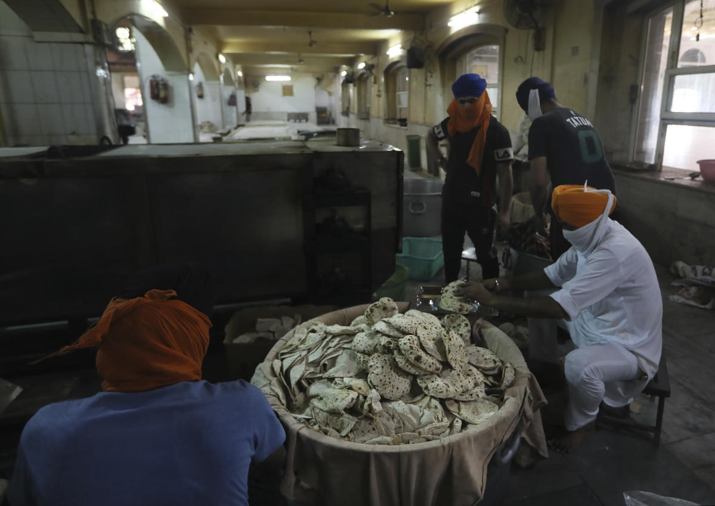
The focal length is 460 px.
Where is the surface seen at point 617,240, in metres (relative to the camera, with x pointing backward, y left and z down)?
(-2.25, -1.26, -0.06)

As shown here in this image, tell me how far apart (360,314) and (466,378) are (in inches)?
34.1

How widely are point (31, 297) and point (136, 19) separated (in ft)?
19.4

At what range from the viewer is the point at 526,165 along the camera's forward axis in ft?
20.6

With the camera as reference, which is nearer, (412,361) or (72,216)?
(412,361)

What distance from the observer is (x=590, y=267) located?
7.32 feet

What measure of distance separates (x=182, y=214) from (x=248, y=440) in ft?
7.25

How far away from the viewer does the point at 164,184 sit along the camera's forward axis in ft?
10.3

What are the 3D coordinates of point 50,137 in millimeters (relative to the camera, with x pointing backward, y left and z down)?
(-5844, 3858, -1448)

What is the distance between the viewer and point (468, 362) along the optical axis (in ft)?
7.29

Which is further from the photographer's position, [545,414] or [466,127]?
[466,127]

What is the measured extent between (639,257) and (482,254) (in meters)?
1.63

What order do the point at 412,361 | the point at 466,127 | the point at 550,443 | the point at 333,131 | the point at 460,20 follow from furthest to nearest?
1. the point at 460,20
2. the point at 333,131
3. the point at 466,127
4. the point at 550,443
5. the point at 412,361

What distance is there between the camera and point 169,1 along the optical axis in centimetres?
859

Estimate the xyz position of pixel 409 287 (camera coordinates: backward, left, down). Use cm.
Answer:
(-473, -53, 35)

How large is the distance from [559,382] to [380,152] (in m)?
1.95

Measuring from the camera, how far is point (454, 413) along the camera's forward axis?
76.9 inches

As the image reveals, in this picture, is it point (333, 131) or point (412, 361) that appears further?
point (333, 131)

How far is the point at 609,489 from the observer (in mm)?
2215

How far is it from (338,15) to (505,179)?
341 inches

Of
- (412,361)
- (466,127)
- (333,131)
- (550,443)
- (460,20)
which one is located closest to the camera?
(412,361)

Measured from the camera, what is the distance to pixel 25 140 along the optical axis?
228 inches

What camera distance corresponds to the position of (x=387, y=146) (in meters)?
3.59
